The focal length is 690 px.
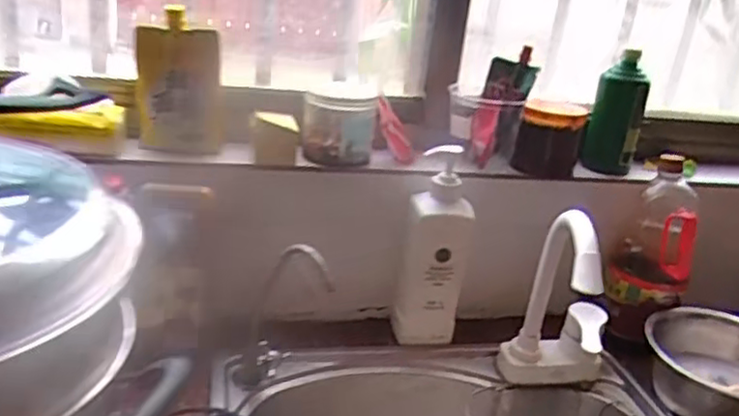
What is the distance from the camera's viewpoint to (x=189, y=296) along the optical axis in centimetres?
91.9

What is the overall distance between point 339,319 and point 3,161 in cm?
55.1

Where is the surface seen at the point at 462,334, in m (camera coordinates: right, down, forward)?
(0.144, 0.195, 1.062)

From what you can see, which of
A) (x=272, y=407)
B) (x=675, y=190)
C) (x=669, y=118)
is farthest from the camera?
(x=669, y=118)

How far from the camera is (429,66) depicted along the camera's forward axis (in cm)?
102.2

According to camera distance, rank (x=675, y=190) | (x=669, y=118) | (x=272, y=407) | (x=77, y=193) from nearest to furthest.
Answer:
(x=77, y=193), (x=272, y=407), (x=675, y=190), (x=669, y=118)

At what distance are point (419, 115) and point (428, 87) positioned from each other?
1.76 inches

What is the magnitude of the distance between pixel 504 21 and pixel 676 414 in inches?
26.08

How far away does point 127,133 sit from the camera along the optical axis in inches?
37.26

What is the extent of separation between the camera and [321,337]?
1.020m

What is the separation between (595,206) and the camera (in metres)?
1.057

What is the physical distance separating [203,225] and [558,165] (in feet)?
1.708

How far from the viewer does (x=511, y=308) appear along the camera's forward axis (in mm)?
1059

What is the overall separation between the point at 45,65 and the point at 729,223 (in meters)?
1.077

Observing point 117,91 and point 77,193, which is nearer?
point 77,193

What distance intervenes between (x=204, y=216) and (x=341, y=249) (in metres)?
0.202

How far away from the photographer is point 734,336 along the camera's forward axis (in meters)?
0.925

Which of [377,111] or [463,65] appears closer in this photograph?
[377,111]

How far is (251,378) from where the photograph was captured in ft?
2.846

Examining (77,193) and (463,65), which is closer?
(77,193)

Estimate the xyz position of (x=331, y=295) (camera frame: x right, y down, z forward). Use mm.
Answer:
(-56, 127, 1003)

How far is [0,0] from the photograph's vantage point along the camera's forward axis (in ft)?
3.057

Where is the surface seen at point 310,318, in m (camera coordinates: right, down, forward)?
(-0.086, 0.162, 1.009)
